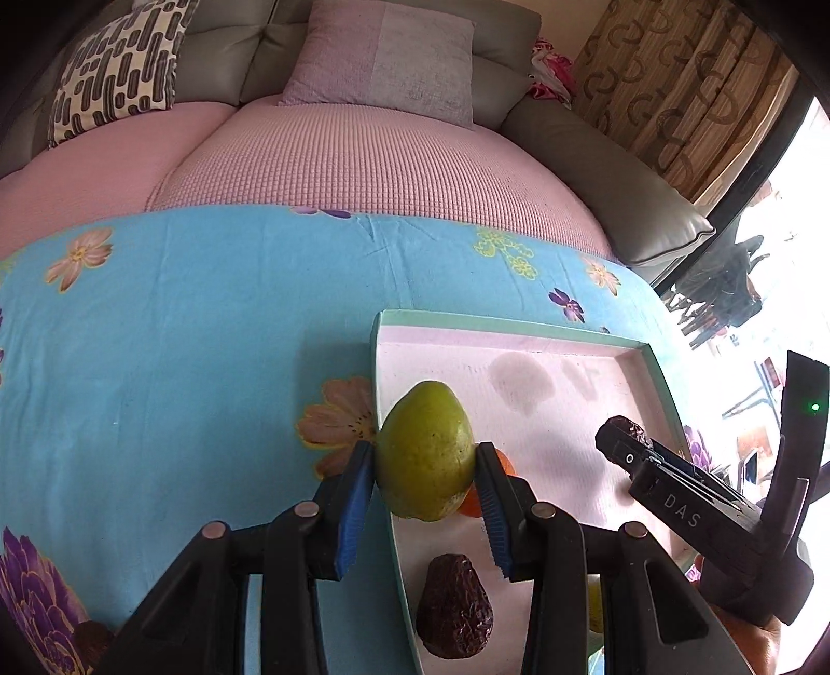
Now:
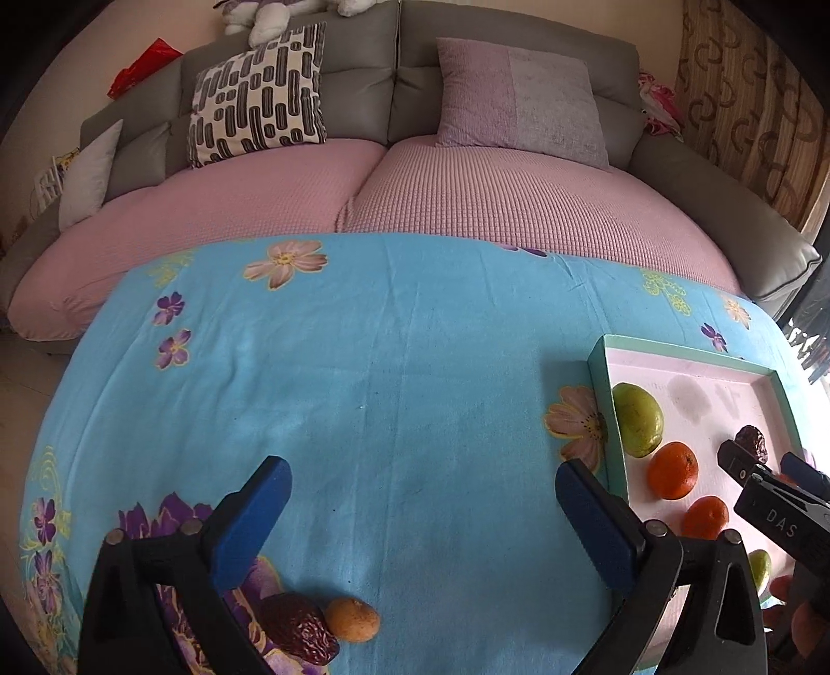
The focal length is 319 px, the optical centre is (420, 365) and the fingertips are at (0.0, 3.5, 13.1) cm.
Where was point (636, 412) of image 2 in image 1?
[422, 411]
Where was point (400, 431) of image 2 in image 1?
[145, 448]
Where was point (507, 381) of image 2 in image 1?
[261, 378]
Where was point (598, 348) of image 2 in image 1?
[375, 327]
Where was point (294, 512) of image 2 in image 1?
[76, 539]
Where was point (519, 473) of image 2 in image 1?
[261, 495]
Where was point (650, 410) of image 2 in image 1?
[442, 408]
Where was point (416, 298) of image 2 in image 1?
[179, 284]
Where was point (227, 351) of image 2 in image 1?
[25, 369]
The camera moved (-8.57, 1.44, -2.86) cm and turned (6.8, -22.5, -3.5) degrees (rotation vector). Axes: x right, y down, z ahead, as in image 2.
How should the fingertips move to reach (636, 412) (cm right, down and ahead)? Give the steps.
Match in image 1: (422, 411)
Lens distortion: too large to triangulate
Depth ≈ 16.5 cm
Right of the camera ≈ 13.5 cm
Down from the camera ≈ 2.9 cm
From the fingertips = (right, down, depth) − fingertips = (13.5, 2.9, 16.5) − (0.0, 3.5, 13.1) = (13.5, -0.6, 3.4) cm
Between the fingers? no
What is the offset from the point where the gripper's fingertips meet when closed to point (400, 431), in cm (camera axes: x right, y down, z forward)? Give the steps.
Match in image 1: (145, 448)
Lens distortion: too large to triangulate
Depth ≈ 19.6 cm
Right of the camera = (x − centre x) × depth ÷ focal length = (400 − 420) × 19.6 ÷ 319 = -1.2 cm
Down from the camera = (y − centre y) × depth ÷ focal length = (431 − 365) × 19.6 ÷ 319 = 4.1 cm
From the fingertips = (right, down, depth) − fingertips = (-1.2, 4.1, 19.6) − (0.0, 3.5, 13.1) = (-1.2, 0.6, 6.5) cm
Between the fingers? no
